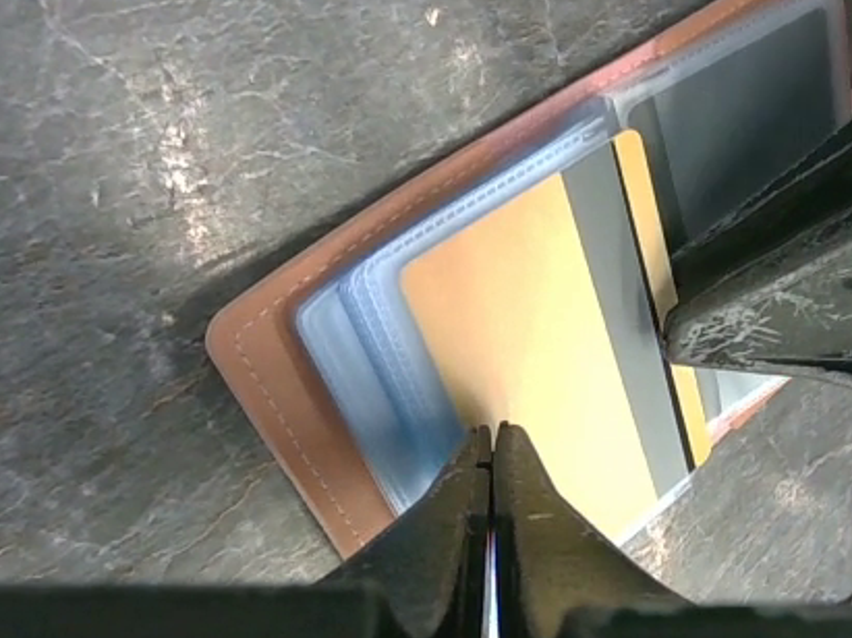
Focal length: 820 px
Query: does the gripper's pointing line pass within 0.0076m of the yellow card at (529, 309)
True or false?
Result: False.
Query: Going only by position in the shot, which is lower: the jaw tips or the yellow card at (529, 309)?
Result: The jaw tips.
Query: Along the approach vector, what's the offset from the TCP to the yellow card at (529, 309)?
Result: 0.019m.
